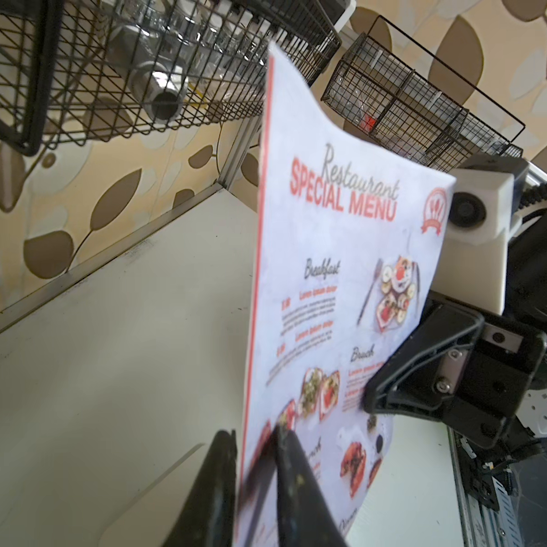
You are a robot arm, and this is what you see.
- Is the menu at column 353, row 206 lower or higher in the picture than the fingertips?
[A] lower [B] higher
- B
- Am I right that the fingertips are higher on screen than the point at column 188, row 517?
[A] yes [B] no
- A
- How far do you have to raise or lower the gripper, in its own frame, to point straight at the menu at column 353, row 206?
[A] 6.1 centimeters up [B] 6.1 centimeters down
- A
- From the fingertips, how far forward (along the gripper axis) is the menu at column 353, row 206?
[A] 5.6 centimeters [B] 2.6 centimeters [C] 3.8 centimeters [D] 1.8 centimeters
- C
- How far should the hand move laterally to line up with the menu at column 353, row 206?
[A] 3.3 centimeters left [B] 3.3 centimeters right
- B
